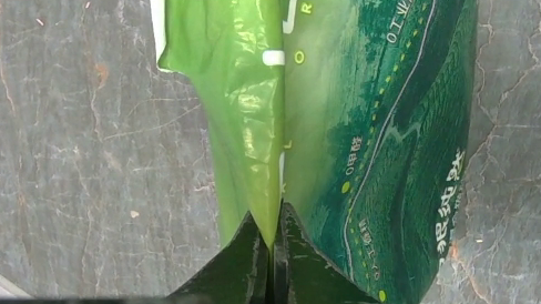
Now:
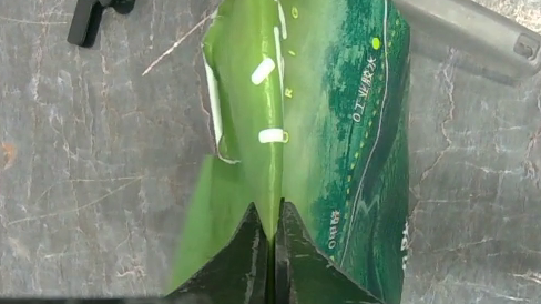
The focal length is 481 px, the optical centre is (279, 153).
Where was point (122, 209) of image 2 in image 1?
[198, 127]
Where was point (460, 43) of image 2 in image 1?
out of view
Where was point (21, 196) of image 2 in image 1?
[113, 114]
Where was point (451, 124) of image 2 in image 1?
[540, 39]
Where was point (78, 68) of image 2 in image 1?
out of view
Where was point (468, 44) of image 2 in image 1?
out of view
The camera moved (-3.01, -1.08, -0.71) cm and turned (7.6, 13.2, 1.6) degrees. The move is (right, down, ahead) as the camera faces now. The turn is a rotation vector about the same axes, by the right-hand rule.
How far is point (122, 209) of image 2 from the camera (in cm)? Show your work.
Same point in image 1: (198, 127)
Lens distortion: small
Corrected for the turn = (198, 127) rotated by (-7.6, -13.2, -1.6) degrees = (77, 196)
Parallax in x = 77 - 122 = -45 px
Pixels from centre = 77 - 279 = -202 px
Depth = (focal length · move right - pixels from centre · move ahead) / parallax = (481 · (-3.01) - (-202) · (-0.71)) / (-45) = (-1447.81 - 143.42) / (-45) = -1591.23 / (-45) = 35.4 cm
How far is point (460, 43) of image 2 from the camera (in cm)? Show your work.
Same point in image 1: out of view, so can't triangulate
Depth ≈ 27.3 cm
